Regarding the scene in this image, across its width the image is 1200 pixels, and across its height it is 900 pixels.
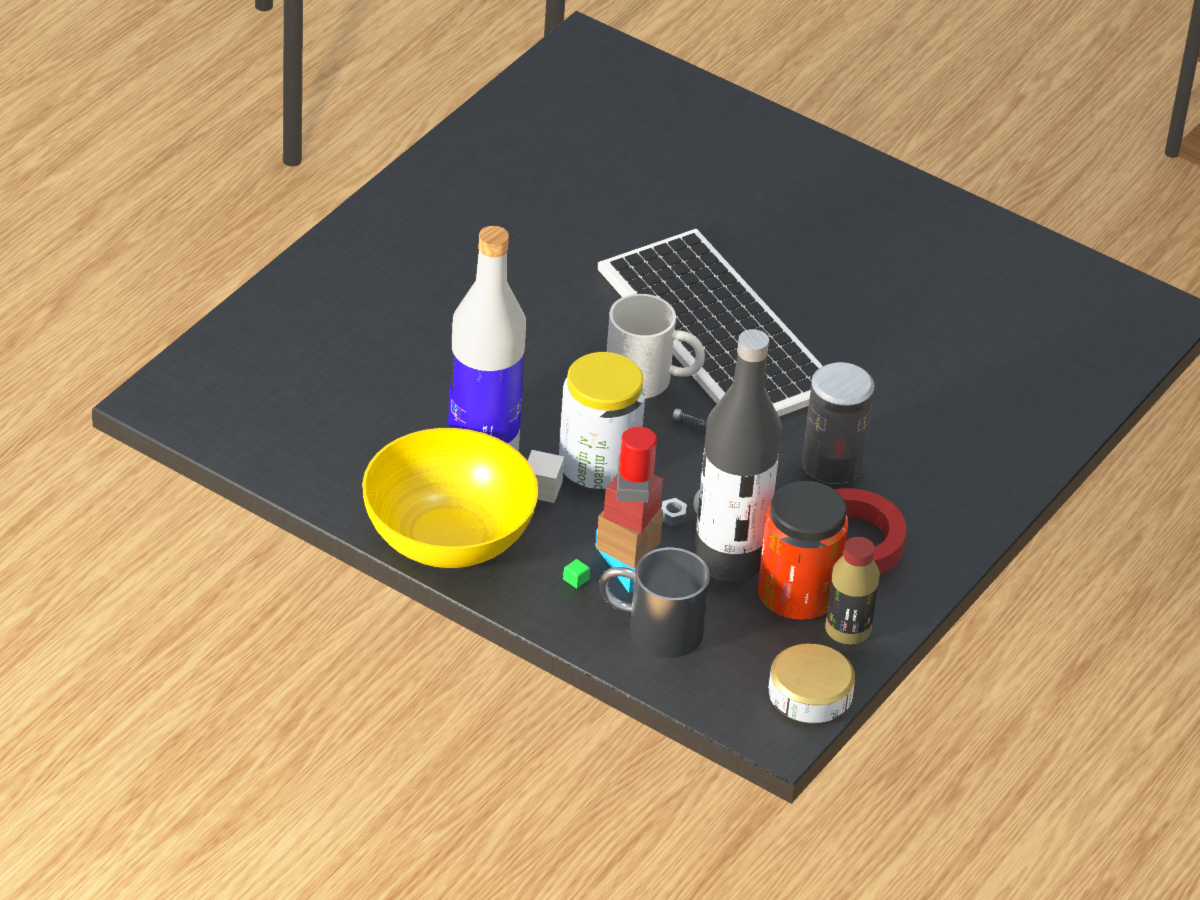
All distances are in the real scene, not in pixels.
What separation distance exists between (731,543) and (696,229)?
21.76 inches

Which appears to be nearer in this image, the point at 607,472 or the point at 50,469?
the point at 607,472

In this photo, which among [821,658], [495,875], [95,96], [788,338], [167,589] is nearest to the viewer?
[821,658]

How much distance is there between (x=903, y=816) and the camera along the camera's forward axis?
16.653 feet

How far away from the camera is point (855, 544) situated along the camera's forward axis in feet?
13.389

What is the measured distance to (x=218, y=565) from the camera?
5333 millimetres

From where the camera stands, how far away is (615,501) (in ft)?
13.539

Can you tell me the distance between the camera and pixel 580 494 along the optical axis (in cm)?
428.0

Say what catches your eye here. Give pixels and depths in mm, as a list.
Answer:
- bottle (853, 593): 4090 mm
- can (811, 683): 4047 mm

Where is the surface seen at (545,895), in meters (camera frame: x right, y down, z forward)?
(-0.067, 0.544, 4.947)

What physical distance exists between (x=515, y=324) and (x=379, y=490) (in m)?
0.227

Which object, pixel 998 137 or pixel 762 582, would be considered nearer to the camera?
pixel 762 582

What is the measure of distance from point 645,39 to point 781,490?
221.6 centimetres

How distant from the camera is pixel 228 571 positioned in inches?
209.68

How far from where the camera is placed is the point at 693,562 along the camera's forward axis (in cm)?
410.8

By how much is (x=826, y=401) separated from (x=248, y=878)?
1126 millimetres

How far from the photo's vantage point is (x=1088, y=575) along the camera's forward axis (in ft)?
17.759

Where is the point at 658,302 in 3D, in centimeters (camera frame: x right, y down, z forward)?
(6.3, -16.0, 438.6)
